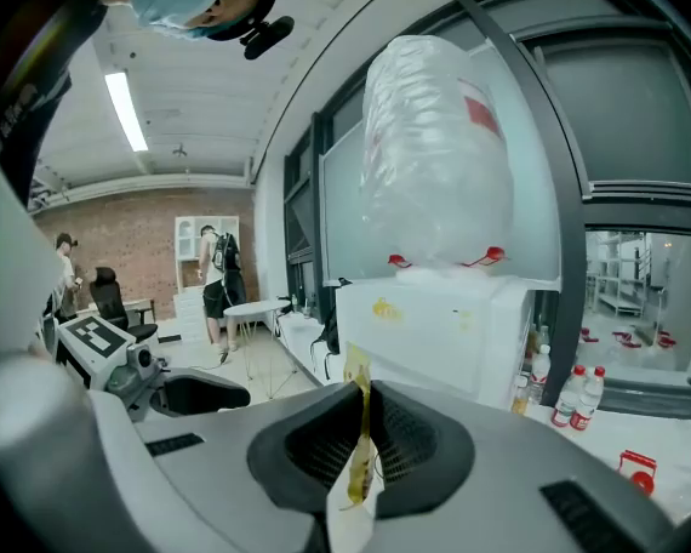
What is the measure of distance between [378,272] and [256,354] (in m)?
1.828

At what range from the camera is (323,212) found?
5.733 ft

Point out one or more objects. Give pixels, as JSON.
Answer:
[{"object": "thin yellow sachet", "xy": [360, 463]}, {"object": "white water dispenser", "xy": [460, 330]}]

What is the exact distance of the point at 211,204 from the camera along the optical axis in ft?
9.250

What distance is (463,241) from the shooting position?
218mm

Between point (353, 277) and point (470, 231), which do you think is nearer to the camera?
point (470, 231)

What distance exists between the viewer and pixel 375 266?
1.234m

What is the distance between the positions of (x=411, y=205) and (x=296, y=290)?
247.5 cm

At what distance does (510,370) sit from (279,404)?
190 millimetres

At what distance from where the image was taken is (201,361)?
5.849 ft

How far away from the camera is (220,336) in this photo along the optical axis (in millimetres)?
2433

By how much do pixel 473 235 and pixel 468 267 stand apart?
55 millimetres

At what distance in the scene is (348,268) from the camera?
1488 millimetres

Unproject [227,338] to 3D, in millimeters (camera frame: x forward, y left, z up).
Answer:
(2440, 1791, -902)

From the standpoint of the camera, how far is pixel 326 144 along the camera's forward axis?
1.731m

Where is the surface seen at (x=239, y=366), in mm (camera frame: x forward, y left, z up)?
(1730, 1172, -953)

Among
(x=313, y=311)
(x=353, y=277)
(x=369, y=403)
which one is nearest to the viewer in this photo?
(x=369, y=403)

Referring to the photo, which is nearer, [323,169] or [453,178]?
[453,178]
